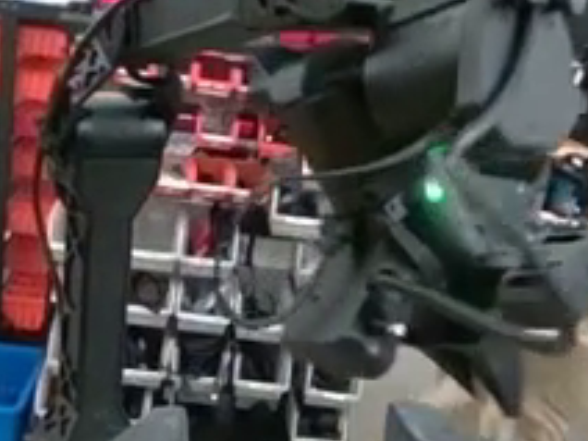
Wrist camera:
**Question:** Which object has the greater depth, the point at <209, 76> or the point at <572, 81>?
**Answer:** The point at <209, 76>

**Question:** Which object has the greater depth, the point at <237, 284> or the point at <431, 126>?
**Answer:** The point at <237, 284>

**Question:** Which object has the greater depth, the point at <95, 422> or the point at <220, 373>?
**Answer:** The point at <220, 373>

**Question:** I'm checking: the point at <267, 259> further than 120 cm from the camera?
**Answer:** Yep

